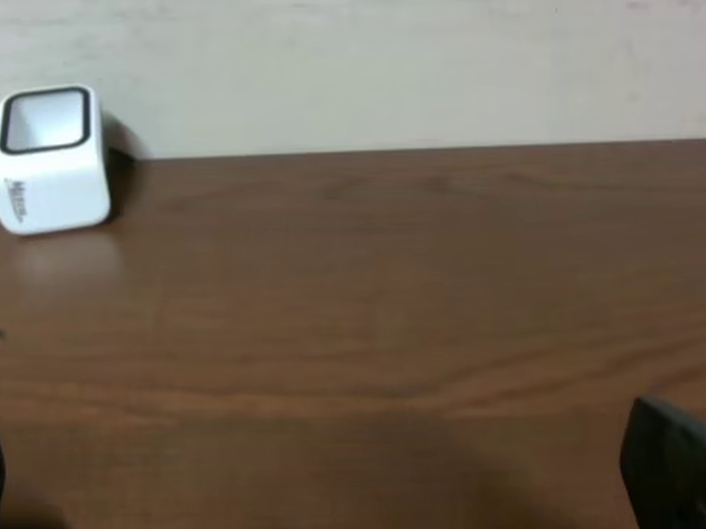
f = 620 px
Point (377, 457) is at a depth of 30.1 cm.
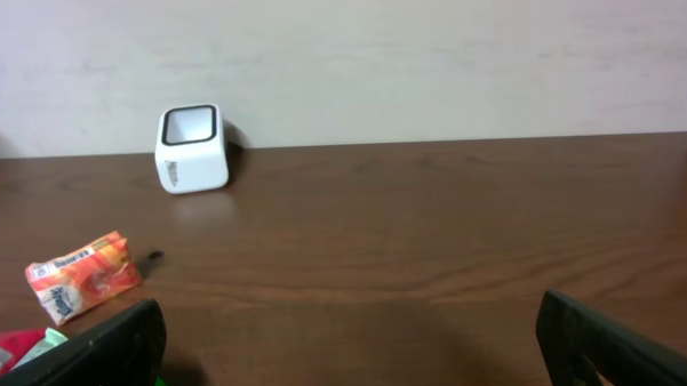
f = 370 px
Point (144, 332) is at a depth of 8.6 cm.
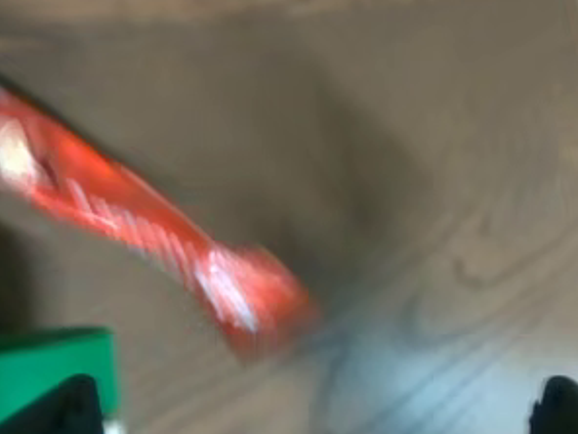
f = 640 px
Point (301, 71) is at a depth of 34.2 cm.
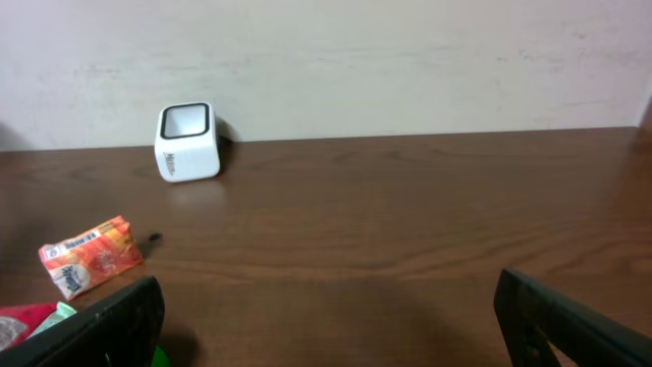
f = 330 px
Point (351, 296) is at a depth of 29.6 cm.
